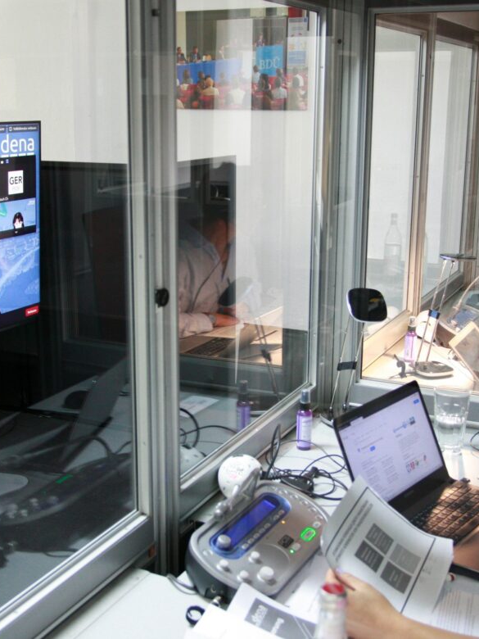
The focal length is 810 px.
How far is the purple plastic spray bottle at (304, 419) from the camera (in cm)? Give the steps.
Opposite edges: (306, 388), (303, 450)
Real size ≈ 18.6 cm
Size in pixels = √((306 − 303)² + (450 − 388)²) = 62 px
Distance from the camera = focal length × real size ÷ size in pixels = 810 × 18.6 ÷ 62 = 243.0 cm
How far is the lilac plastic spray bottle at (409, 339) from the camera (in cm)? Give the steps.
Opposite edges: (413, 315), (408, 362)
Real size ≈ 16.2 cm
Size in pixels = √((413 − 408)² + (362 − 315)²) = 47 px
Distance from the camera = focal length × real size ÷ size in pixels = 810 × 16.2 ÷ 47 = 279.2 cm
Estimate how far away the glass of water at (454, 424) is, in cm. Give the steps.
Opposite edges: (452, 389), (449, 451)
Real size ≈ 19.7 cm
Size in pixels = √((452 − 449)² + (451 − 389)²) = 62 px
Distance from the camera = focal length × real size ÷ size in pixels = 810 × 19.7 ÷ 62 = 257.4 cm
